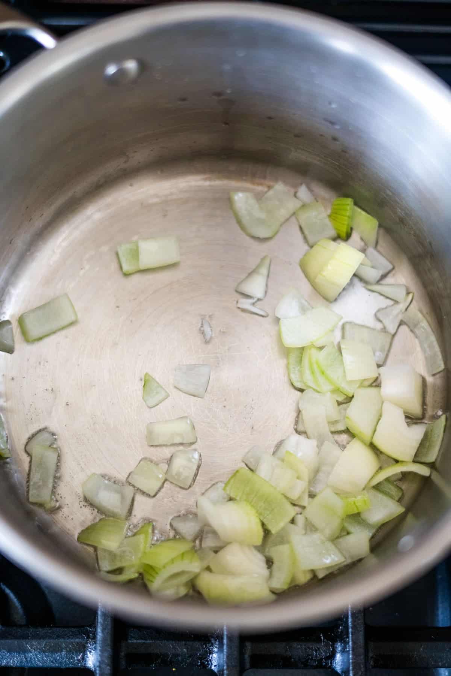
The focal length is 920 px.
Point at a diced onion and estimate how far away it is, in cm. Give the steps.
Position in the image: (424, 340)
Endpoints: (409, 307), (439, 371)
Span in pixels = √((439 − 409)² + (371 − 307)²) = 71 px
Actual span ≈ 3.0 cm
Depth = focal length × actual span ÷ span in pixels = 920 × 3.0 ÷ 71 = 38.9 cm
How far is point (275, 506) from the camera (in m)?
0.352
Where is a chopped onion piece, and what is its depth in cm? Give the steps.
Position in the image: (232, 589)
Endpoints: (194, 584), (273, 595)
Span in pixels = √((273 − 194)² + (595 − 584)²) = 80 px
Actual span ≈ 2.9 cm
Depth = focal length × actual span ÷ span in pixels = 920 × 2.9 ÷ 80 = 33.4 cm
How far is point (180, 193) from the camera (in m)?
0.414
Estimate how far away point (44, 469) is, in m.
0.368
